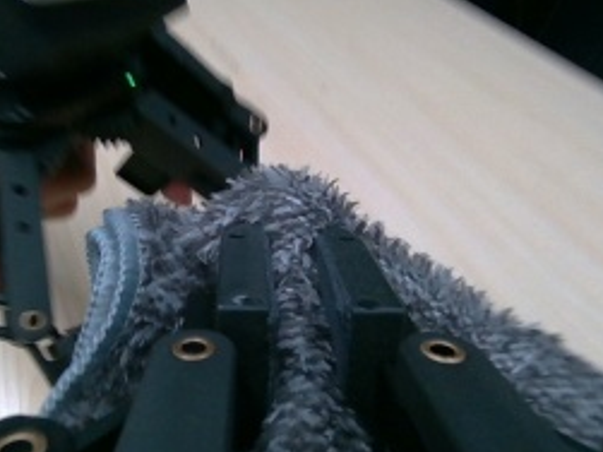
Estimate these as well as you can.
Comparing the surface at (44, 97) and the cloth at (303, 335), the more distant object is the surface at (44, 97).
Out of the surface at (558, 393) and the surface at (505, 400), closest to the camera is the surface at (505, 400).
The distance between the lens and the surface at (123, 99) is 0.153 m.
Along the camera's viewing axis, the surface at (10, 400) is 0.225 m out.
